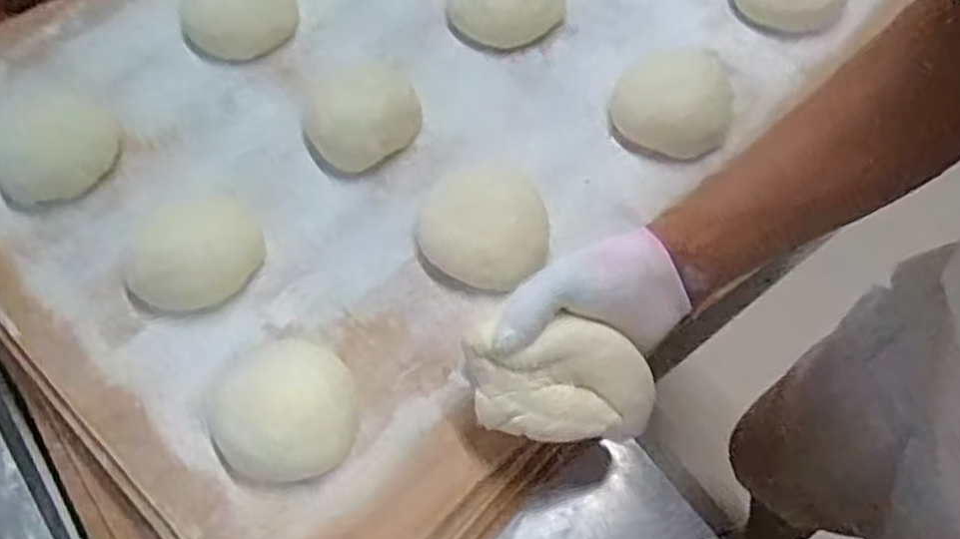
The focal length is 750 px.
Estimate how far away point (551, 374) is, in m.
0.462
